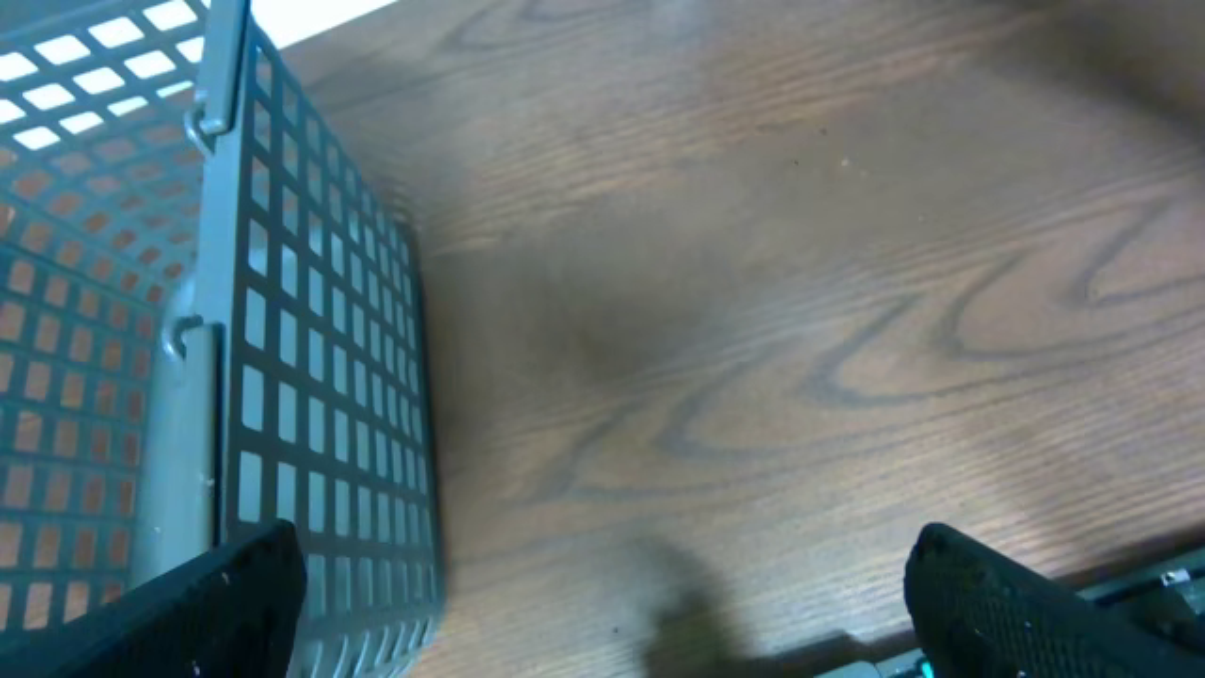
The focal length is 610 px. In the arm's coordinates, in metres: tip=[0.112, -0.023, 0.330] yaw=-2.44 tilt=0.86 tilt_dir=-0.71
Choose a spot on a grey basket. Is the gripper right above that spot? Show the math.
Grey basket: pixel (215, 370)
Spot straight below the gripper: (693, 582)
Gap right in the picture ≈ -0.144 m
Gap up in the picture ≈ 0.062 m
Picture right, in the arm's axes = (cos(yaw), sin(yaw)) = (cos(-2.44), sin(-2.44)) = (-0.764, -0.645)
Picture up, in the arm's axes = (-sin(yaw), cos(yaw)) = (0.645, -0.764)
Move = gap right · picture right + gap up · picture up = -0.144 · (-0.764, -0.645) + 0.062 · (0.645, -0.764) = (0.150, 0.046) m
Target = tip + move = (0.112, -0.023) + (0.150, 0.046) = (0.262, 0.023) m
Length of the move = √(0.150² + 0.046²) = 0.157 m
Lined up (within 0.02 m)? 0.157 ≥ 0.02, so no
